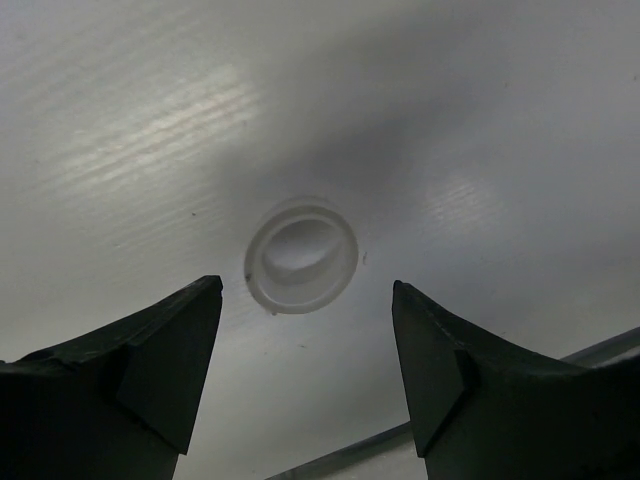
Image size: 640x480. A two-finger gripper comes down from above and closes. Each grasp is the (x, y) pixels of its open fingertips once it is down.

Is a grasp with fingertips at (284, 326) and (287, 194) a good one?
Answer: Yes

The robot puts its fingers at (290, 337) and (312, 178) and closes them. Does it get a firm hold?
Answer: Yes

